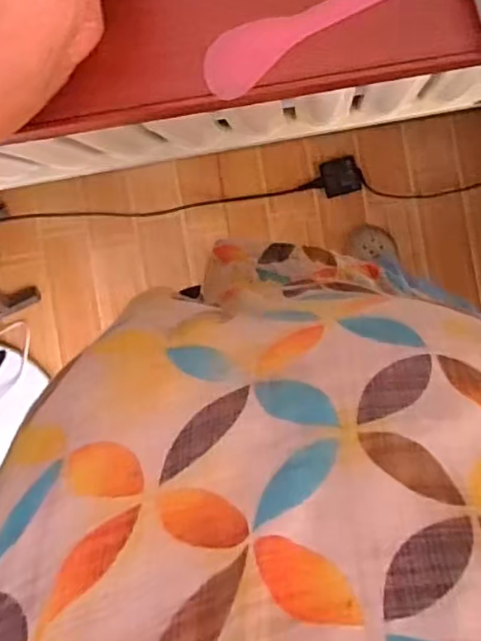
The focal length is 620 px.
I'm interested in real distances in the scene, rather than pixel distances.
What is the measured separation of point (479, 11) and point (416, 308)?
0.447 feet

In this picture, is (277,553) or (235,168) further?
(235,168)

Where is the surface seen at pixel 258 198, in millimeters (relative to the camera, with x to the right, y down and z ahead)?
(42, -286, 1357)

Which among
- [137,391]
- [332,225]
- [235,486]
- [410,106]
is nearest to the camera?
[235,486]

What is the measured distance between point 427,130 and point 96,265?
80.8 centimetres

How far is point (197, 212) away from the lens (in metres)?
1.385

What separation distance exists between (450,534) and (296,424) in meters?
0.064

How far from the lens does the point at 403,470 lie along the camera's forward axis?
0.746 ft

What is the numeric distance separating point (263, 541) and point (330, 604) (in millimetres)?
26

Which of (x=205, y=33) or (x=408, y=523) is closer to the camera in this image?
(x=408, y=523)

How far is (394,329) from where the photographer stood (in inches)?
10.80

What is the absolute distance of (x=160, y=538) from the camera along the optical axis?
0.221m

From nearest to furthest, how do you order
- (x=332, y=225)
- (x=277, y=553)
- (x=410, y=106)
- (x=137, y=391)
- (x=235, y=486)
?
(x=277, y=553) < (x=235, y=486) < (x=137, y=391) < (x=410, y=106) < (x=332, y=225)

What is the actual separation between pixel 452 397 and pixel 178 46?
0.196 m

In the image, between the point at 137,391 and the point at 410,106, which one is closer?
the point at 137,391

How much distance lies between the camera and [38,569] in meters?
0.227

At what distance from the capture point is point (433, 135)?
127.2cm

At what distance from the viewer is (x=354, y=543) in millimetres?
211

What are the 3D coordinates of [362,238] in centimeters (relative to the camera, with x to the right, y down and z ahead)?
(26.2, -18.6, 129.0)

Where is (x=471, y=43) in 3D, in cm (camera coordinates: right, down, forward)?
(10.1, -12.2, 24.4)

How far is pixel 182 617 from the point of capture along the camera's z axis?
0.203m

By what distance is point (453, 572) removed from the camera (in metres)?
0.203

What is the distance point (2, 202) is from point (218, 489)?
1.358m
